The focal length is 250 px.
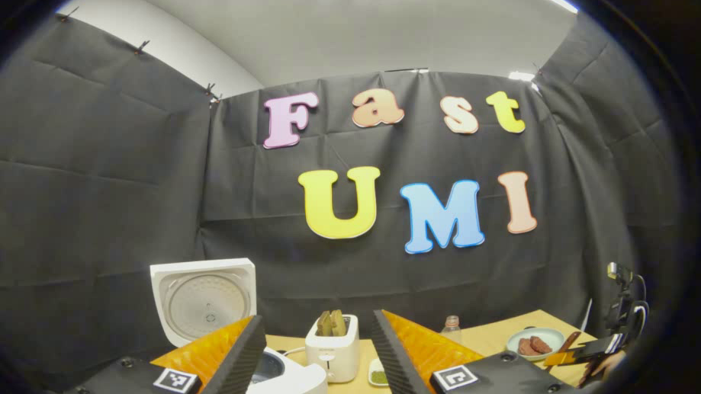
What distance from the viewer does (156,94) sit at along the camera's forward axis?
840 millimetres

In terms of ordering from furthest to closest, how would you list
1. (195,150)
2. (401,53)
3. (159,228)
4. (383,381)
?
(401,53), (195,150), (159,228), (383,381)

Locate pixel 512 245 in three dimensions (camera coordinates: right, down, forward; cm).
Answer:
(72.6, 22.6, 88.9)

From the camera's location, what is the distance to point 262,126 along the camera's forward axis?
123.0 centimetres

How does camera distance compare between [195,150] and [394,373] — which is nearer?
[394,373]

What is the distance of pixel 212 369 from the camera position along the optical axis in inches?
2.63

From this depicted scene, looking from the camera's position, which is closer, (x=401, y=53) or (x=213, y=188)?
(x=213, y=188)

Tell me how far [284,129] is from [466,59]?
8.222ft

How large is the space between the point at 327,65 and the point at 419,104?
242.6 centimetres

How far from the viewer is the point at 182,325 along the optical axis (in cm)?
38.7

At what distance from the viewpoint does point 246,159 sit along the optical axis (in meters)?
1.18

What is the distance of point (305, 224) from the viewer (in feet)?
3.38

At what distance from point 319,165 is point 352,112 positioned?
35.9 cm

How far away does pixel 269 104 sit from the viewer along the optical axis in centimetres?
126.7

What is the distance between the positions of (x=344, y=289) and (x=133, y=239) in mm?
915

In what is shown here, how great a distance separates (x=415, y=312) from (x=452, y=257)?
30.0 centimetres

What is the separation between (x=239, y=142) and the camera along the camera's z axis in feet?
4.01

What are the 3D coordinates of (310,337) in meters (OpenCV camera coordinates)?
(-0.096, 0.433, 0.554)

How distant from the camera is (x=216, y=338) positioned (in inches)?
3.69

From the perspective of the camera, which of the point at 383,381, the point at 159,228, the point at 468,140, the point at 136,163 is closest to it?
the point at 383,381

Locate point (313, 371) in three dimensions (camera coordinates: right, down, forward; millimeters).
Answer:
(-56, 366, 338)

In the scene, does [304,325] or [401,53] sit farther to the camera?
[401,53]

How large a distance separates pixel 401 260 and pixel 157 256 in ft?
3.42
